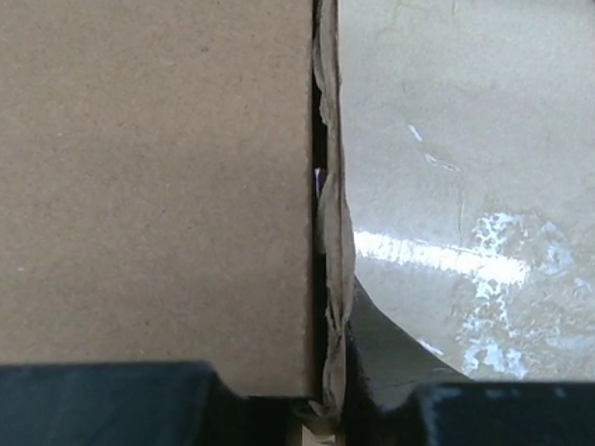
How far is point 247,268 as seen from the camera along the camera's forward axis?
6.3 centimetres

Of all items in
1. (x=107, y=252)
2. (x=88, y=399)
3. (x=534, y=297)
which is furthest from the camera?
(x=534, y=297)

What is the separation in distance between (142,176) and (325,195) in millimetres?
22

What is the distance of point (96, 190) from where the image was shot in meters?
0.07

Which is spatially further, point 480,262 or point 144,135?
point 480,262

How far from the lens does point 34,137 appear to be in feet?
0.23

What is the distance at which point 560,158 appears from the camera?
0.836ft

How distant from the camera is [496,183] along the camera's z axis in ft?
0.83

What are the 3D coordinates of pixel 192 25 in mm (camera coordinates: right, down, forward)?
(-14, -26, 73)

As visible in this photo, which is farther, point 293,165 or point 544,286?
point 544,286

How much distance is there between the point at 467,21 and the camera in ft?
0.86

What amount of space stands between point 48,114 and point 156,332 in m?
0.03

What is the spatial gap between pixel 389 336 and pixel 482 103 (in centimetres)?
19.5

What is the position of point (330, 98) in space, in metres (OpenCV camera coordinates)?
(0.004, -0.016, 0.070)

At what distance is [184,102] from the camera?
0.07m

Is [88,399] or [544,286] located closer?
[88,399]

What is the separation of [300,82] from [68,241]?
0.03 metres

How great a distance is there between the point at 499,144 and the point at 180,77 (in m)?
0.22

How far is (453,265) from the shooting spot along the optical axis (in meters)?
0.25

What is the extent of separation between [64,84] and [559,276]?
0.777 feet

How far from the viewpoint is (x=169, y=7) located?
0.07m

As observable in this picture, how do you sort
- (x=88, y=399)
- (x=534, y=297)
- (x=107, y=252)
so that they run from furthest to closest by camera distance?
1. (x=534, y=297)
2. (x=107, y=252)
3. (x=88, y=399)

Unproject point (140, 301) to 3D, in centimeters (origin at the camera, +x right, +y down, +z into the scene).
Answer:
(-1.8, 0.9, 6.2)
